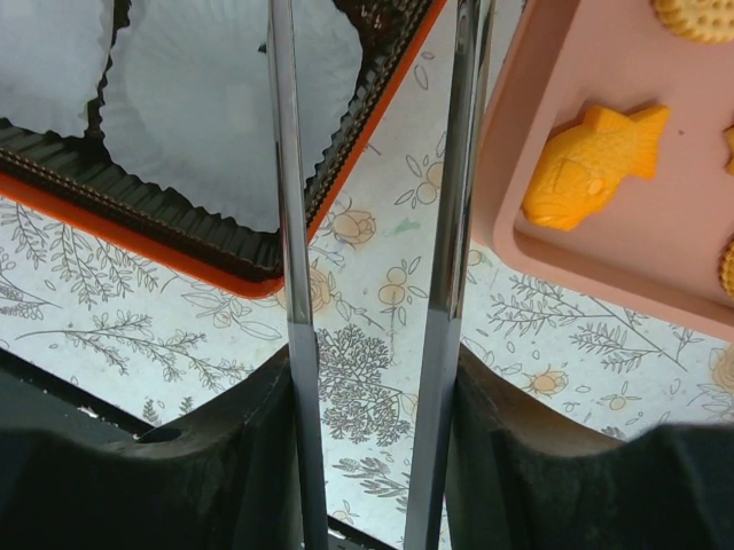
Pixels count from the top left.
camera-to-spot at column 45, row 133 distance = 17.3 cm
the spot at column 51, row 527 to the spot at column 45, row 133 straight line = 17.8 cm
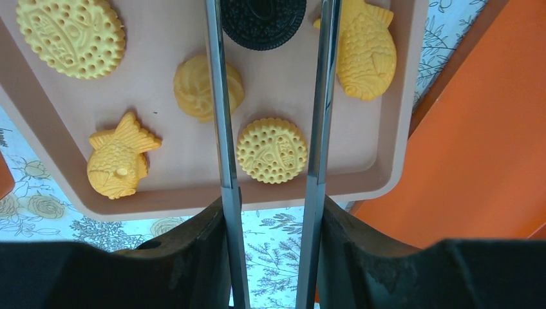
camera-to-spot at column 276, row 144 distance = 17.9 cm
the spot at column 398, row 177 to the spot at column 302, row 77 straight line = 9.4 cm
